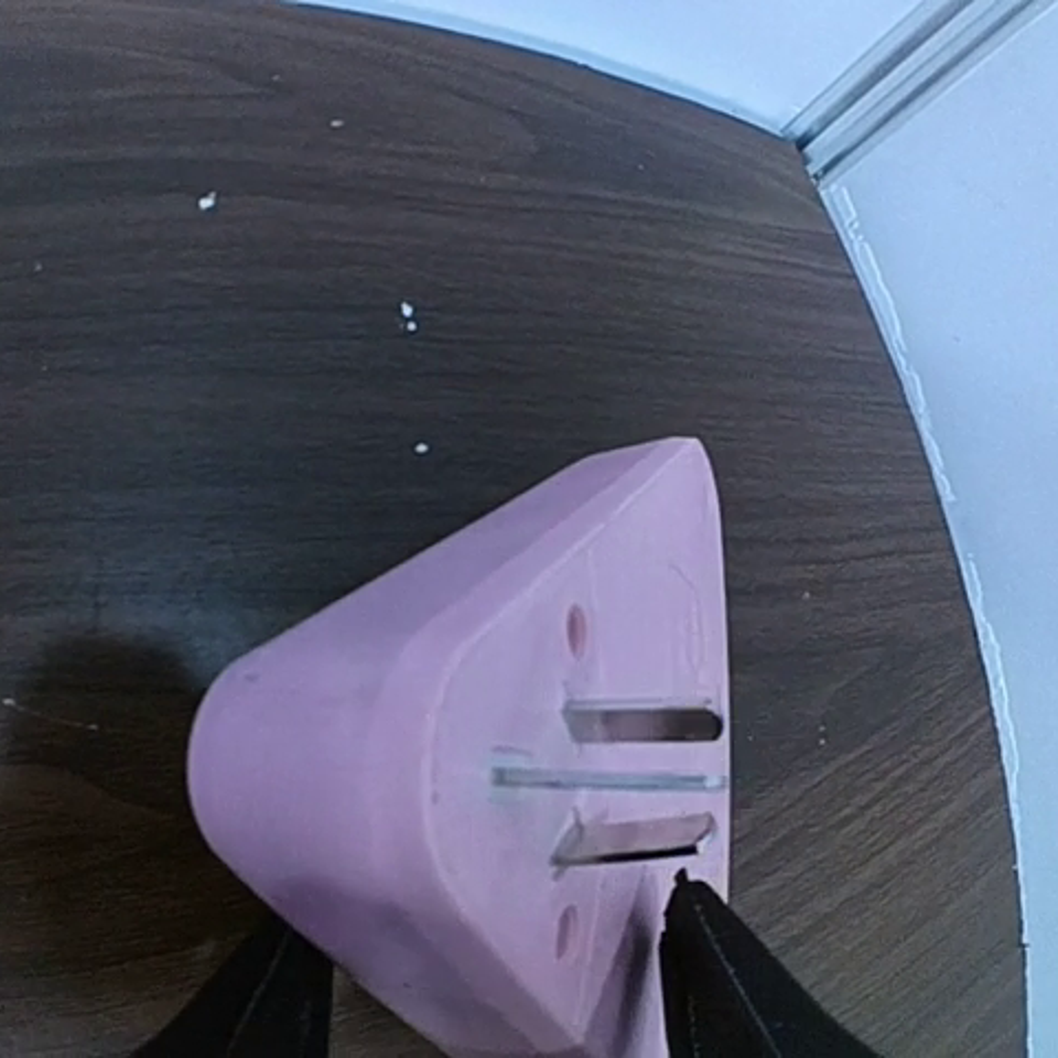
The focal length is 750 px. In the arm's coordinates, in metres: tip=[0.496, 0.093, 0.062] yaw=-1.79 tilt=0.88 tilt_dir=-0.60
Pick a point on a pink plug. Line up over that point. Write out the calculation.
Pink plug: at (461, 772)
Spot straight below the gripper: (496, 924)
Error right in the picture ~ -0.017 m
Error up in the picture ~ 0.020 m
Picture right, in the arm's axes = (cos(yaw), sin(yaw)) = (cos(-1.79), sin(-1.79)) = (-0.217, -0.976)
Picture up, in the arm's axes = (-sin(yaw), cos(yaw)) = (0.976, -0.217)
Move = error right * picture right + error up * picture up = -0.017 * (-0.217, -0.976) + 0.020 * (0.976, -0.217) = (0.023, 0.012) m
Goal = tip + move = (0.496, 0.093) + (0.023, 0.012) = (0.519, 0.105) m
Length of the move = sqrt(0.023**2 + 0.012**2) = 0.026 m
Lined up before moving (within 0.02 m)? 0.026 >= 0.02, so no
